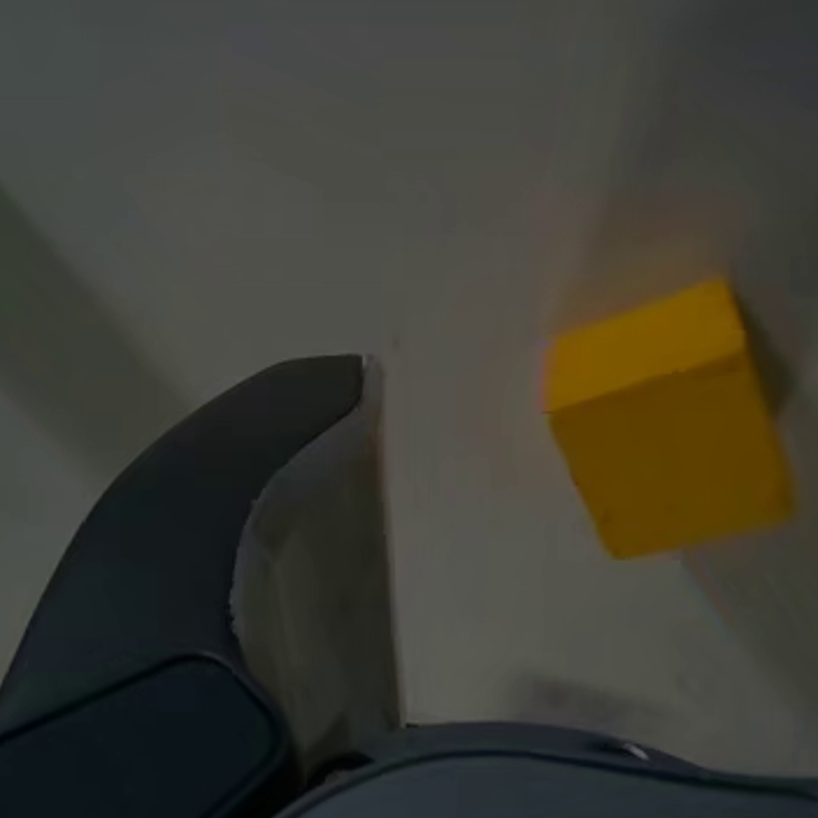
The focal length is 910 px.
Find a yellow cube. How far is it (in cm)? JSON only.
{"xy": [665, 417], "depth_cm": 17.7}
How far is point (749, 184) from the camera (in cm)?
18.9
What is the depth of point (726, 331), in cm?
17.6
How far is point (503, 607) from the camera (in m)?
0.258
